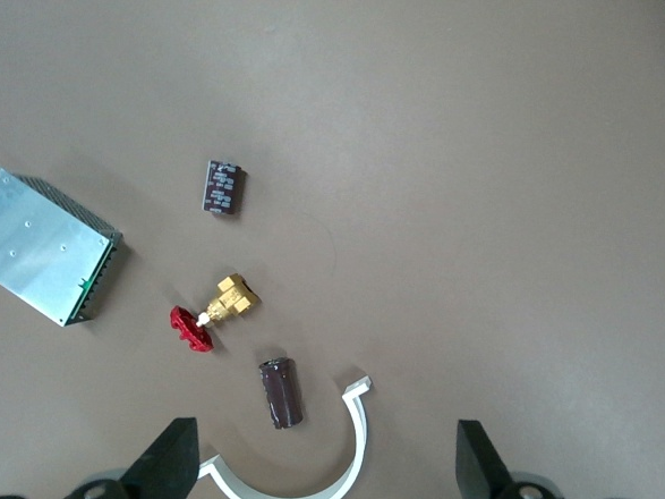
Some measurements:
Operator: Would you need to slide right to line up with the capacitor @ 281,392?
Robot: No
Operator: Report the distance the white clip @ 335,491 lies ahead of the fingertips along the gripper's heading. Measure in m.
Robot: ~0.239 m
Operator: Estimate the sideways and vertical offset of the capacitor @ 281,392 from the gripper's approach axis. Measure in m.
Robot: Left by 0.059 m; down by 0.067 m
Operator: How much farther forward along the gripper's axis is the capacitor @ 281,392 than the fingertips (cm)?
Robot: ~24.1 cm
